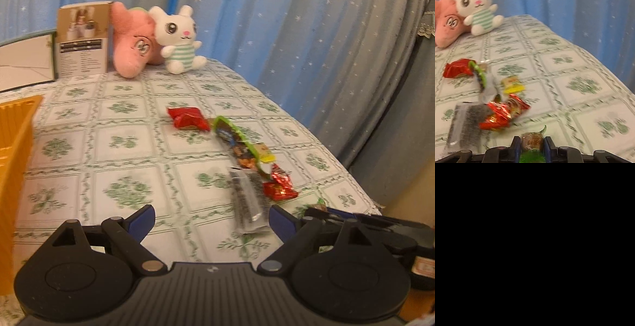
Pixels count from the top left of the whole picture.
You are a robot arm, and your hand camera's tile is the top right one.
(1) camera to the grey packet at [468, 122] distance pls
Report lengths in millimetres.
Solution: Approximately 181 millimetres
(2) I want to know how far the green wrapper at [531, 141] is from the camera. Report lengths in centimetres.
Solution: Approximately 12.7 centimetres
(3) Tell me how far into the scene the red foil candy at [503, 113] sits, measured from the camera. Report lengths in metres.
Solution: Approximately 0.184 metres
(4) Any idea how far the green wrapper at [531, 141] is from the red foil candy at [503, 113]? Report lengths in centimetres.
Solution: Approximately 6.7 centimetres
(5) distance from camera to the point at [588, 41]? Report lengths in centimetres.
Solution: Approximately 79.1 centimetres
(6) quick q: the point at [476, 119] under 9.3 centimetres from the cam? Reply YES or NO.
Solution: NO
